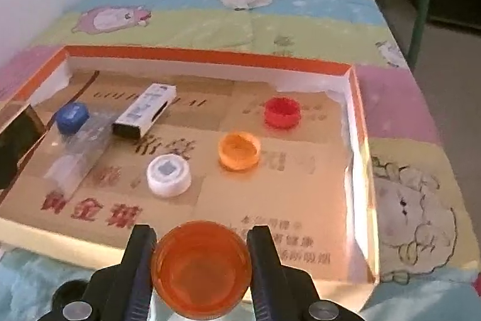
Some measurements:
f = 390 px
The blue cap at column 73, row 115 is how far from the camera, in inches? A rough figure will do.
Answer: About 12 inches.
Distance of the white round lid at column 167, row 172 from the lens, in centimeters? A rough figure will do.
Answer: About 26 centimeters.
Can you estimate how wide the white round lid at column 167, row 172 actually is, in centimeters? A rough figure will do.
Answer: About 3 centimeters.
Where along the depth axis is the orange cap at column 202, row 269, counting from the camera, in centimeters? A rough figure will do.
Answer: About 11 centimeters.
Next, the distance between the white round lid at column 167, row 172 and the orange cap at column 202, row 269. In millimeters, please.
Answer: About 153 millimeters.
